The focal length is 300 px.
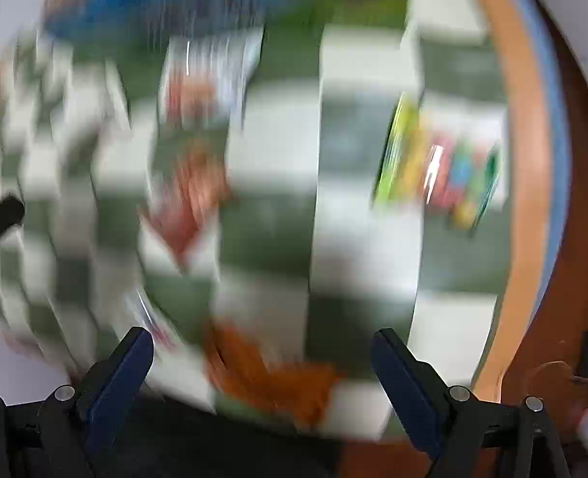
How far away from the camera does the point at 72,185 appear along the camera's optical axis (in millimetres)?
266

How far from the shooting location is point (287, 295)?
226 mm

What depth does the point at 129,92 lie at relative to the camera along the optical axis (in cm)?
25.3

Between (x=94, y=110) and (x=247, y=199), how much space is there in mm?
222

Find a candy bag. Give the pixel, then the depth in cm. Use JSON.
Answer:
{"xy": [442, 173], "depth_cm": 19.6}

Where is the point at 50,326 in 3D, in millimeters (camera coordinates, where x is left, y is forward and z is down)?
(310, 277, 113)

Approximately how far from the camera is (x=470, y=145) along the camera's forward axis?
0.19 meters

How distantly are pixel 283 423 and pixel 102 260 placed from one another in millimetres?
240

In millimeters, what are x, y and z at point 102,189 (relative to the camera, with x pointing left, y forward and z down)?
(197, 260, -54)

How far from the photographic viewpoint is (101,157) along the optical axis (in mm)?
260

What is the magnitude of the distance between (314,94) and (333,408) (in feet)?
0.84

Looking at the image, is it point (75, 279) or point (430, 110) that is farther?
point (75, 279)

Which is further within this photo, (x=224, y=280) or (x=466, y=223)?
(x=224, y=280)

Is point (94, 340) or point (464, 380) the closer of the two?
point (464, 380)

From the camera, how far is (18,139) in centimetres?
27.5

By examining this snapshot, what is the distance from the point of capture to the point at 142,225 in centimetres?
25.2

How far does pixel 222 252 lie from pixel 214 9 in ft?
0.65

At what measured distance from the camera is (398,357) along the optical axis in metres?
0.09
